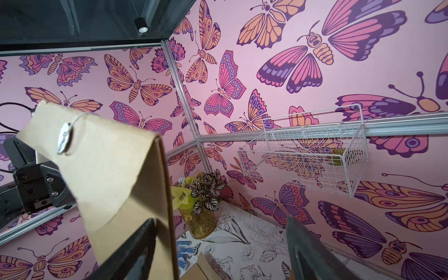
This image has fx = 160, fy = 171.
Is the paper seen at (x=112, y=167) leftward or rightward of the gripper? left
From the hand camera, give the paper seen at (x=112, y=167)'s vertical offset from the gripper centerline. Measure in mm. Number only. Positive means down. -28
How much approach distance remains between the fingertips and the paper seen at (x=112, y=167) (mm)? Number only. 18
